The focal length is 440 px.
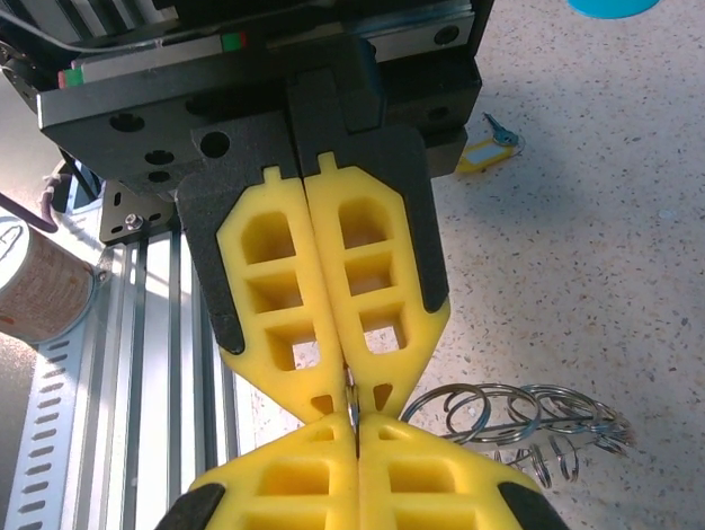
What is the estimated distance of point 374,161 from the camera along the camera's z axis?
94mm

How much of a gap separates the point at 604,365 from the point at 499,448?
74 millimetres

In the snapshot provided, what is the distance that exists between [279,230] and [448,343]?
0.619 ft

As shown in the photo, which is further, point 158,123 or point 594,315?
point 594,315

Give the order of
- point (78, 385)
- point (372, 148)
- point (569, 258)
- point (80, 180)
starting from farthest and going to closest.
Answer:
1. point (80, 180)
2. point (78, 385)
3. point (569, 258)
4. point (372, 148)

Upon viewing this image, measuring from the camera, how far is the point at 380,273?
102 mm

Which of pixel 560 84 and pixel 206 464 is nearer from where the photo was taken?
pixel 206 464

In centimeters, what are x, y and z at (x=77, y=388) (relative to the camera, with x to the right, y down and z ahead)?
(-19.3, 8.7, 30.6)

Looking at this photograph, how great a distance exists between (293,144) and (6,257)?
0.968 feet

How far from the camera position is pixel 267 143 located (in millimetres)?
95

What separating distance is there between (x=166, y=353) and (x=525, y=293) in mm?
243

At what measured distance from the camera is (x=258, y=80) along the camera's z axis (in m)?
0.093

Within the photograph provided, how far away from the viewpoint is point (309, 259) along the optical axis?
3.71 inches

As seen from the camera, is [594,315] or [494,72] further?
[494,72]

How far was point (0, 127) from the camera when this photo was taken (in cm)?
51.0

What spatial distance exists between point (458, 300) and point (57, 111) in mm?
231

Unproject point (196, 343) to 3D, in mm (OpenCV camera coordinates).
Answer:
(-108, 54, 304)

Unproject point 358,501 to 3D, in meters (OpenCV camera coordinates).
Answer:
(0.001, 0.033, 0.060)

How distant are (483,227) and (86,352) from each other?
0.298 metres

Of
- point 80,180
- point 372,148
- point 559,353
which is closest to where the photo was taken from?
point 372,148

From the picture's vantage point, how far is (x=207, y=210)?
0.093 metres

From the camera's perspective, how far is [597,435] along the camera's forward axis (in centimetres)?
22.1

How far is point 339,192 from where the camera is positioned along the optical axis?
94 millimetres
